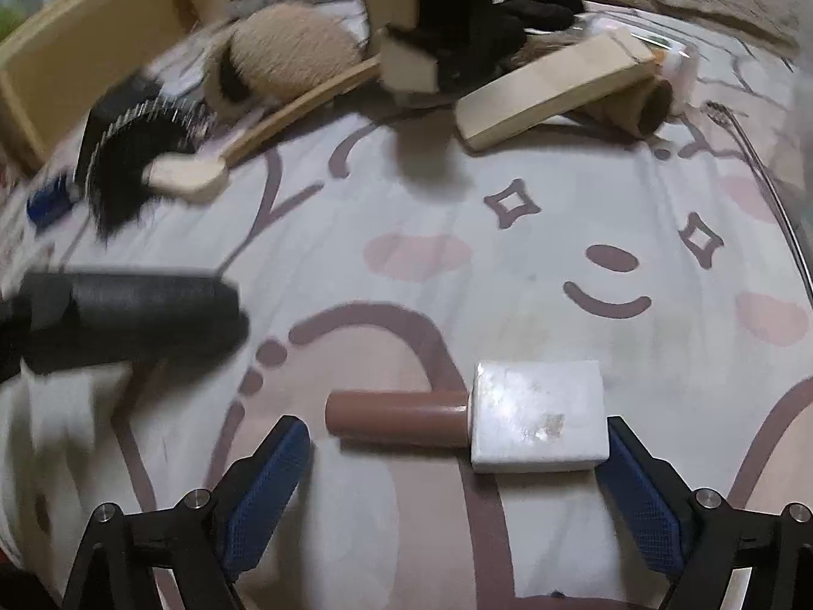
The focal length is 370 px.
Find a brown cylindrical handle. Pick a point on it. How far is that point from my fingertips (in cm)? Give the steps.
Where the fingertips would meet: at (456, 420), depth ≈ 12.9 cm
Brown cylindrical handle: at (434, 418), depth ≈ 10.5 cm
Forward = object depth - fingertip depth = 10.5 - 12.9 = -2.4 cm
Right of the fingertips ≈ -0.7 cm
Down from the fingertips ≈ -0.7 cm
Total distance = sqrt(forward^2 + right^2 + down^2) = sqrt((-2.4)^2 + (-0.7)^2 + (-0.7)^2) = 2.6 cm
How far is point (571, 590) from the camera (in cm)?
8.4
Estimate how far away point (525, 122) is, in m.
0.184
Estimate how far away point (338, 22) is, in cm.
25.6
